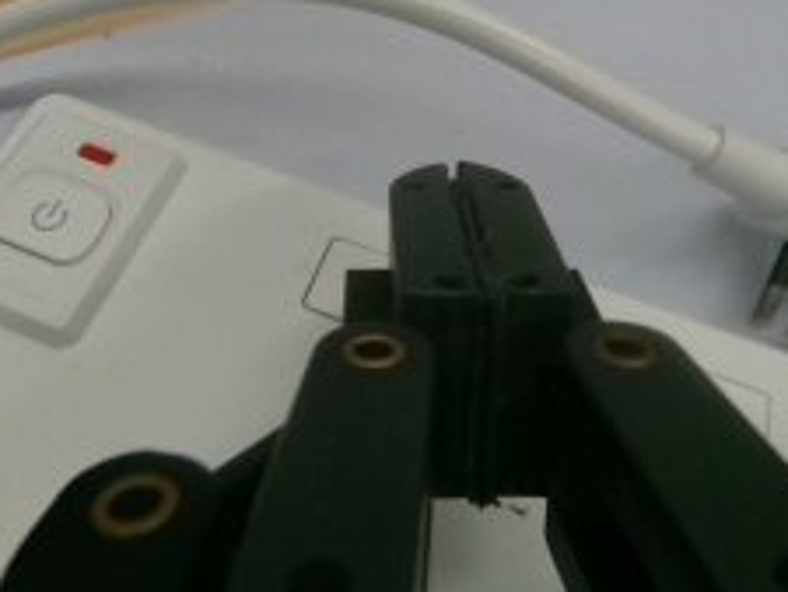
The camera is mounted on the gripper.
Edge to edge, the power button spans 1.3 cm.
